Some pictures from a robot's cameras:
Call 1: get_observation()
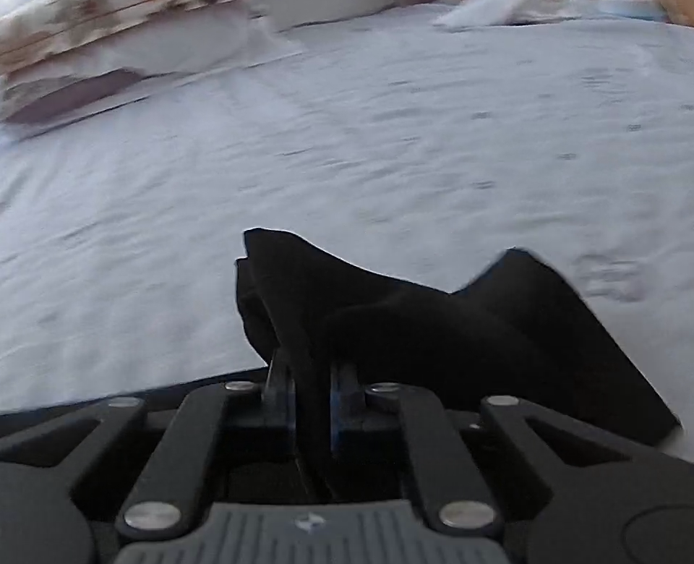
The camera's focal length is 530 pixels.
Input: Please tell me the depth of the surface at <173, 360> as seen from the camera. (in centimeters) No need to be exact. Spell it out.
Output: twenty-nine centimetres
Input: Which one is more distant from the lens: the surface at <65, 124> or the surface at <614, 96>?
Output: the surface at <65, 124>
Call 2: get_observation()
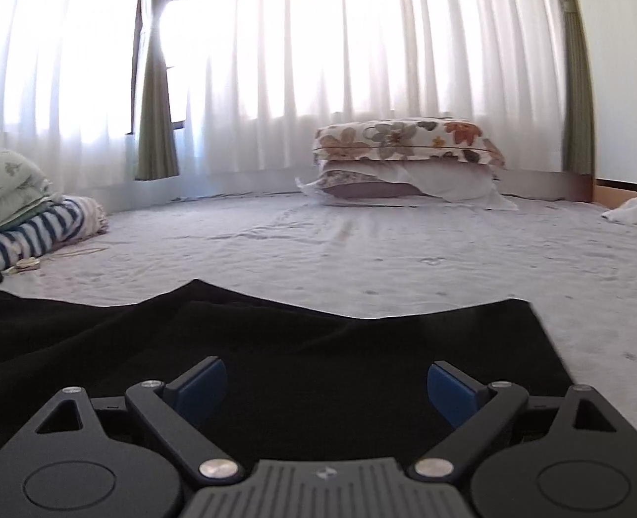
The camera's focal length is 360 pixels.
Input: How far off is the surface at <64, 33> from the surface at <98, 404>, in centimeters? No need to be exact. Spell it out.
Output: one hundred eighty-nine centimetres
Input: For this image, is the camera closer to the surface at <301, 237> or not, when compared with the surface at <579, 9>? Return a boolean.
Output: true
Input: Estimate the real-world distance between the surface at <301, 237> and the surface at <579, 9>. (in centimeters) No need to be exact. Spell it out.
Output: one hundred ninety-one centimetres
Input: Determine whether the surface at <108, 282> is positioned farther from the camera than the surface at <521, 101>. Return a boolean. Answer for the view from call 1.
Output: false
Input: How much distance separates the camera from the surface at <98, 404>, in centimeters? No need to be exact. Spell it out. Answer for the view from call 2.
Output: eight centimetres
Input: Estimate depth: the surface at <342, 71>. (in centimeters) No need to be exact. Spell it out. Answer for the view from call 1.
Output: eighty-seven centimetres
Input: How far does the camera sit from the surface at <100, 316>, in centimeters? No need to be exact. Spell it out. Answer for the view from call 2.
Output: thirty-two centimetres
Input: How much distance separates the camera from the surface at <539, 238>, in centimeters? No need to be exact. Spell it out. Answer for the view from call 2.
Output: seventy-one centimetres
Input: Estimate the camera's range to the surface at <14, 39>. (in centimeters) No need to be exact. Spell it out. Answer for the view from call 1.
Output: ninety-nine centimetres
